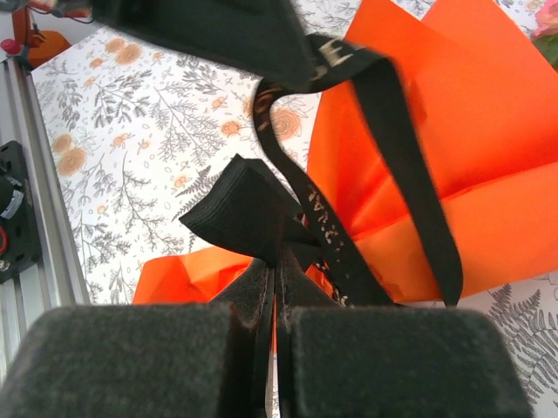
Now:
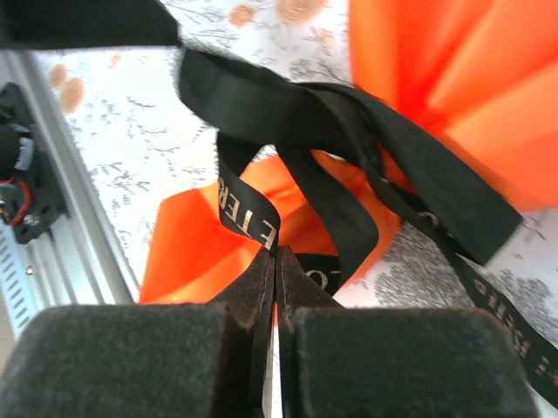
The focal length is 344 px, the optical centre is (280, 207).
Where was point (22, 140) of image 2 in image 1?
[14, 192]
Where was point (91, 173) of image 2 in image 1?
[74, 230]
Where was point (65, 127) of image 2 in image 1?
[58, 187]
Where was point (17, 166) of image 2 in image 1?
[2, 214]
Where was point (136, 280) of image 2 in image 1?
hidden
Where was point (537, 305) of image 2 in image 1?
hidden
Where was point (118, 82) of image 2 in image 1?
[117, 158]
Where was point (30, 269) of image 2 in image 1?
out of view
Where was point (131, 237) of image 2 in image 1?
[101, 292]
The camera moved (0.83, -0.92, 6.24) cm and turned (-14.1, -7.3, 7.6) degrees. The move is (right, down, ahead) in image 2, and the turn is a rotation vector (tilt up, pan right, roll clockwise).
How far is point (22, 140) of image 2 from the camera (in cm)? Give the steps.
In image 1: (14, 192)
Lens distortion: small
Without the rotation = (14, 192) rotated by (14.1, 7.3, -7.6) degrees = (67, 141)
Disparity in x = 67 − 22 = 45 px
Pixels from centre = 67 − 280 = -213 px
Depth = (focal length × move right − pixels from centre × move ahead) / disparity = (344 × 0.83 − (-213) × 6.24) / 45 = (285.52 − (-1329.12)) / 45 = 1614.64 / 45 = 35.9 cm
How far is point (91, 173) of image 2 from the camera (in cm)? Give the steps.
In image 1: (74, 230)
Lens distortion: small
Without the rotation = (74, 230) rotated by (14.1, 7.3, -7.6) degrees = (128, 169)
Disparity in x = 128 − 91 = 37 px
Pixels from centre = 128 − 280 = -152 px
Depth = (focal length × move right − pixels from centre × move ahead) / disparity = (344 × 0.83 − (-152) × 6.24) / 37 = (285.52 − (-948.48)) / 37 = 1234 / 37 = 33.4 cm
